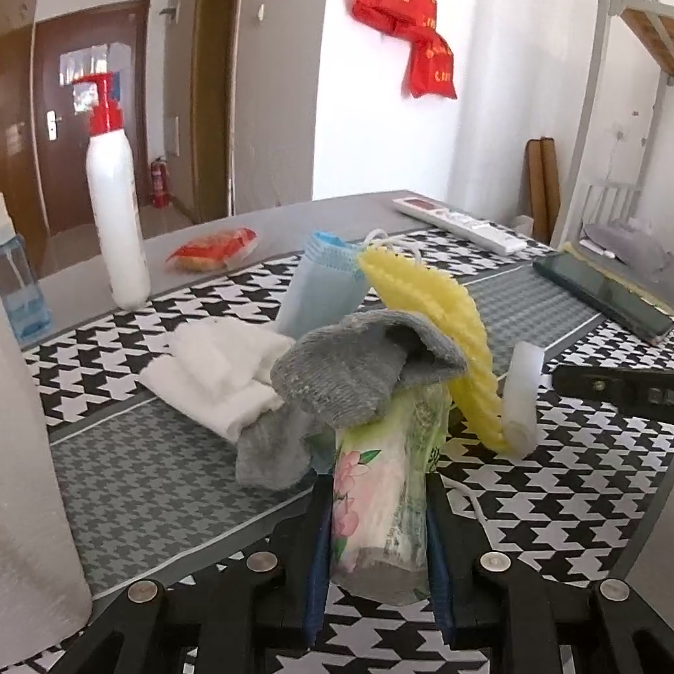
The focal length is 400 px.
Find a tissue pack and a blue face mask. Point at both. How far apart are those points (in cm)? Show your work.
Tissue pack: at (381, 503), depth ≈ 9.8 cm
Blue face mask: at (319, 295), depth ≈ 19.7 cm
Gap in the image plane ≈ 8.0 cm
Depth gap = 19.7 − 9.8 = 9.9 cm
Distance = √(gap in the image plane² + depth gap²) = √(8.0² + 9.9²) = 12.7 cm
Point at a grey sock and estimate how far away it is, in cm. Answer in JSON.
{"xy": [355, 379], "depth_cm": 10.8}
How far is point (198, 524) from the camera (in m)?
0.157
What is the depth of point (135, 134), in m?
2.488
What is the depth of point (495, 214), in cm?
201.4
